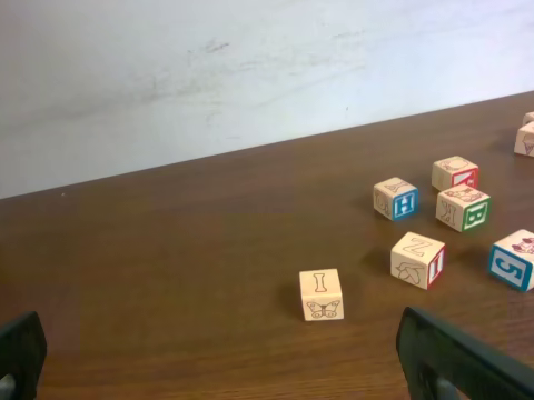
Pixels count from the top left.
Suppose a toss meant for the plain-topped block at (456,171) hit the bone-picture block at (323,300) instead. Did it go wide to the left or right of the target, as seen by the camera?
left

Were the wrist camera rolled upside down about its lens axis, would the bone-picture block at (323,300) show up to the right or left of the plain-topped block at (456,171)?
right

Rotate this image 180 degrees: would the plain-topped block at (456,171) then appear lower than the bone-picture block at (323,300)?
yes

